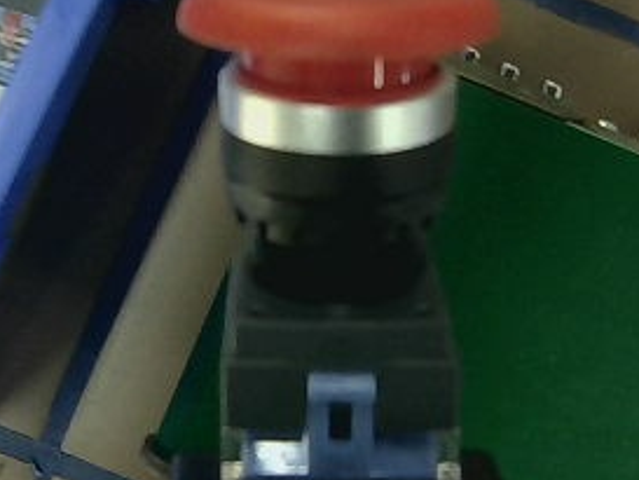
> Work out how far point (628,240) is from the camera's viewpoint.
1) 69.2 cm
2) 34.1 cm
2
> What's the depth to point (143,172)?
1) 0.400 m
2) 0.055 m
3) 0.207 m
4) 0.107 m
1
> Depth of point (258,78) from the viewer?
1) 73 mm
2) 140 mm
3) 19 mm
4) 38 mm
2
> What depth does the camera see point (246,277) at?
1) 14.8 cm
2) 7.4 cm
1
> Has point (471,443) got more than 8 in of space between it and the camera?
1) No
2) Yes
2
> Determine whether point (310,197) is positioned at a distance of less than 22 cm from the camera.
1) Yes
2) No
1
